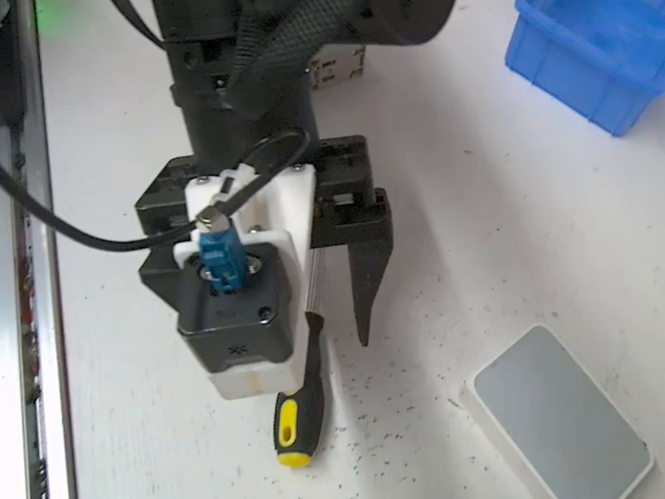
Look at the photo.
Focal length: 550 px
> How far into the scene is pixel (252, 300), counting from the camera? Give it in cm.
18.9 cm
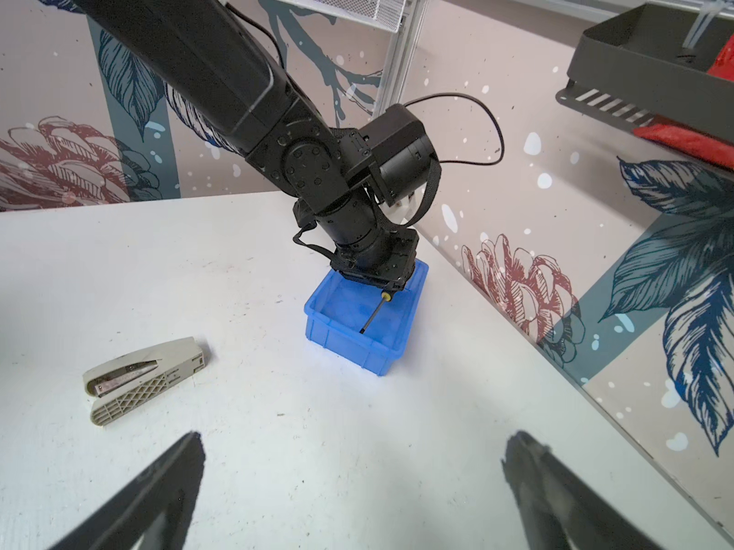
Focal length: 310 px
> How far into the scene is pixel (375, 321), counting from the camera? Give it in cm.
47.0 cm
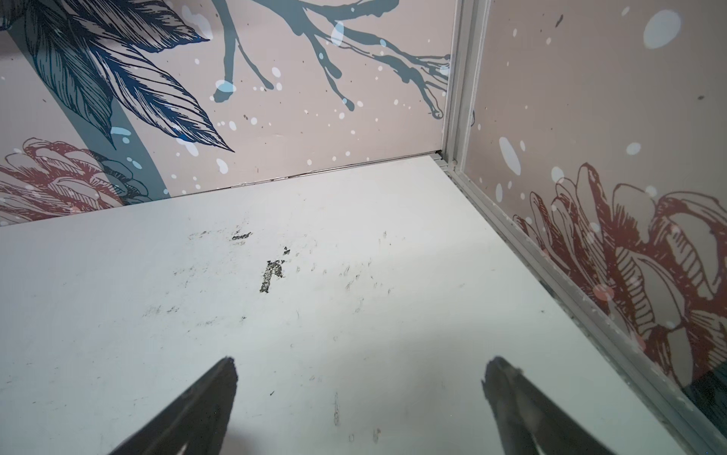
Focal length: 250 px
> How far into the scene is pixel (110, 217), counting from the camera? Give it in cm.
42.4 cm
